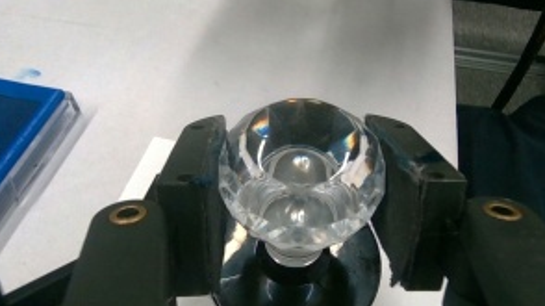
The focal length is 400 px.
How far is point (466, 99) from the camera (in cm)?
108.0
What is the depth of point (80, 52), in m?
0.229
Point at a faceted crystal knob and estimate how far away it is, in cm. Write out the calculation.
Position in the image: (297, 195)
Endpoints: (243, 225), (361, 120)
Apparent size = √((361 - 243)² + (225 - 120)²) = 158 px
Actual size ≈ 3.3 cm
Depth = focal length × actual size / apparent size = 400 × 3.3 / 158 = 8.4 cm
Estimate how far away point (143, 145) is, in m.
0.192
